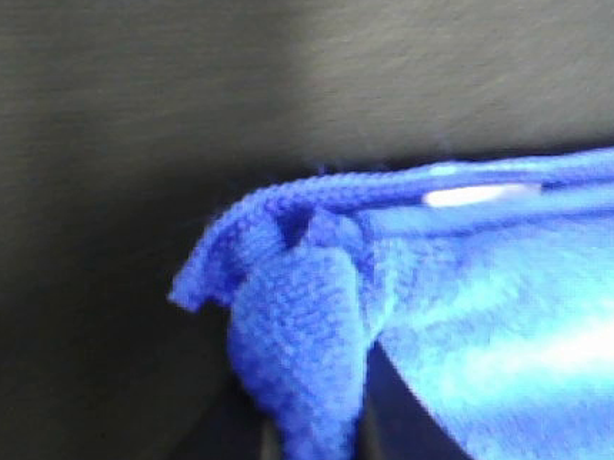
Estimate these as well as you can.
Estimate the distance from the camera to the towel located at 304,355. From where the picture was taken, the towel located at 304,355 is about 0.085 m away.
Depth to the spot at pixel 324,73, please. From the lens, the spot at pixel 324,73 is about 0.132 m away.
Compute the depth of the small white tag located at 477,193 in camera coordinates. The camera sees the small white tag located at 477,193 at a depth of 0.135 m.
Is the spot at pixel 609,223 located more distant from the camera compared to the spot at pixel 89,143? yes
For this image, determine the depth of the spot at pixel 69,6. From the lens, the spot at pixel 69,6 is about 0.116 m away.
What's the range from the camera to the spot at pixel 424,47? The spot at pixel 424,47 is at a depth of 0.137 m.
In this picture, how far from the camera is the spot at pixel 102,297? The z-distance from the camera to the spot at pixel 102,297 is 0.130 m.
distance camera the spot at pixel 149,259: The distance between the lens and the spot at pixel 149,259 is 0.130 m.
